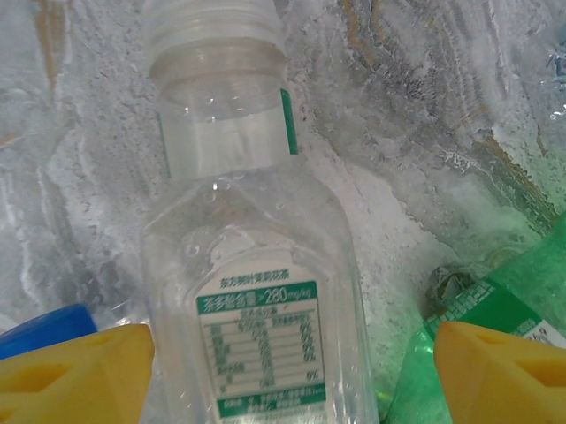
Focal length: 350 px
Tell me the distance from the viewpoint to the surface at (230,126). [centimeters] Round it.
Roughly 13 cm from the viewpoint.
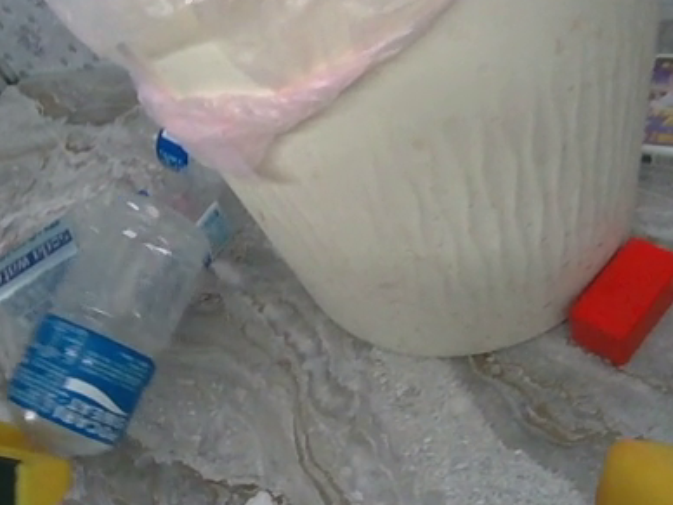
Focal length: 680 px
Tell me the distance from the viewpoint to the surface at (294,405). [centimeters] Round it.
Roughly 42 cm from the viewpoint.
